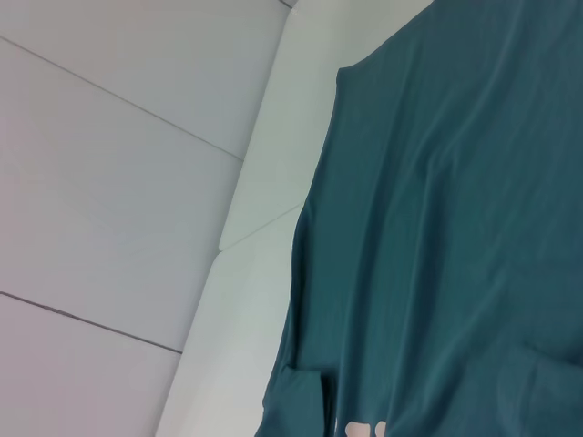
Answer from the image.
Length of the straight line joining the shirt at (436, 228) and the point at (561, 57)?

roughly 6.0 inches

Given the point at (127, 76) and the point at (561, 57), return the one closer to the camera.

the point at (561, 57)

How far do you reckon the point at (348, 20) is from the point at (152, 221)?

roughly 18.6 inches

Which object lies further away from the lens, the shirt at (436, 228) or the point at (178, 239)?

the point at (178, 239)

